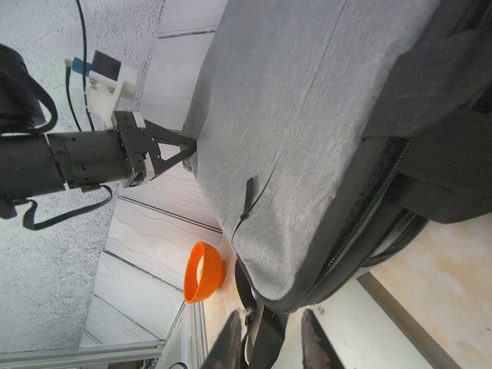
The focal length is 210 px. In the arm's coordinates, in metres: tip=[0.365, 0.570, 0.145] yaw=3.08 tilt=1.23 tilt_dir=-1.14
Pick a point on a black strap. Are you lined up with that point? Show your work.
Black strap: pixel (268, 335)
Spot straight below the gripper: (393, 314)
Error right in the image ≈ -0.137 m
Error up in the image ≈ -0.019 m
Image right, in the arm's axes = (cos(yaw), sin(yaw)) = (cos(3.08), sin(3.08)) = (-0.998, 0.062)
Image up, in the arm's axes = (-sin(yaw), cos(yaw)) = (-0.062, -0.998)
Move = error right × image right + error up × image up = -0.137 × (-0.998, 0.062) + (-0.019) × (-0.062, -0.998) = (0.138, 0.010) m
Target = tip + move = (0.365, 0.570) + (0.138, 0.010) = (0.503, 0.580) m
Distance to move = √(0.138² + 0.010²) = 0.138 m
Lined up (within 0.02 m)? 0.138 ≥ 0.02, so no
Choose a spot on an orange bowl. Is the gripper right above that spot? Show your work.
Orange bowl: pixel (204, 274)
Spot straight below the gripper: (393, 314)
Error right in the image ≈ -0.311 m
Error up in the image ≈ 0.060 m
Image right, in the arm's axes = (cos(yaw), sin(yaw)) = (cos(3.08), sin(3.08)) = (-0.998, 0.062)
Image up, in the arm's axes = (-sin(yaw), cos(yaw)) = (-0.062, -0.998)
Move = error right × image right + error up × image up = -0.311 × (-0.998, 0.062) + 0.060 × (-0.062, -0.998) = (0.307, -0.079) m
Target = tip + move = (0.365, 0.570) + (0.307, -0.079) = (0.672, 0.491) m
Distance to move = √(0.307² + (-0.079)²) = 0.317 m
Lined up (within 0.02 m)? 0.317 ≥ 0.02, so no
